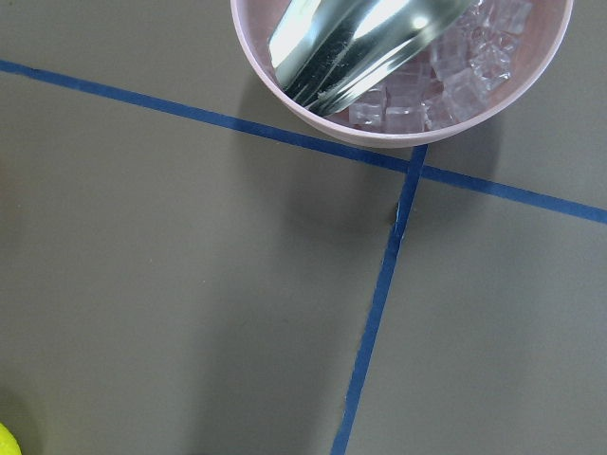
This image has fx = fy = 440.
**Question:** Please estimate how far the spot at pixel column 450, row 199 lies from the spot at pixel column 571, row 274. I need it in inches.
**Answer:** 4.0

**Question:** Hey, which is nearer the camera, the spot at pixel column 284, row 214 or the spot at pixel column 402, row 45?
**Answer:** spot at pixel column 402, row 45

**Question:** camera to the spot at pixel column 71, row 248 distance pls
I need it in inches.
**Answer:** 14.1

**Question:** What's the distance from my viewpoint to the spot at pixel column 571, row 274? I need it in inches.
**Answer:** 12.6

**Question:** Estimate the true distance between the spot at pixel column 71, row 248 and the spot at pixel column 284, row 214. I need it in inches.
**Answer:** 6.9

**Question:** Give me the depth of the spot at pixel column 377, row 420. I need it in inches.
**Answer:** 12.6

**Question:** Range to the spot at pixel column 158, row 335? I need it in inches.
**Answer:** 13.4

